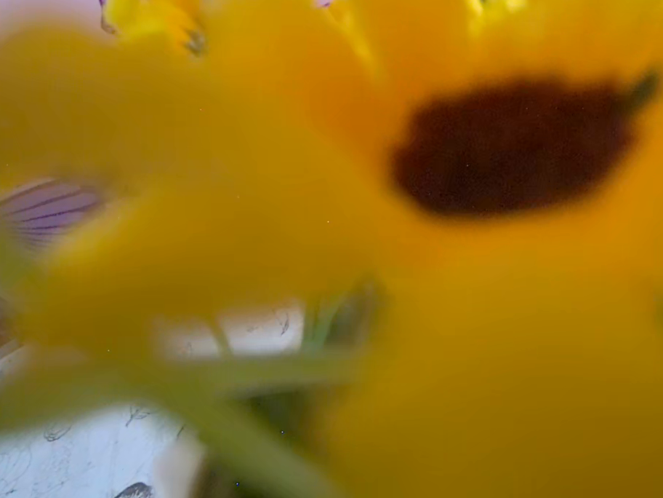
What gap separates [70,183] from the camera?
0.186 ft

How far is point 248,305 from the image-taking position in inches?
2.01

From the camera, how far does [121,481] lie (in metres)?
0.272

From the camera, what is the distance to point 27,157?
0.056 metres
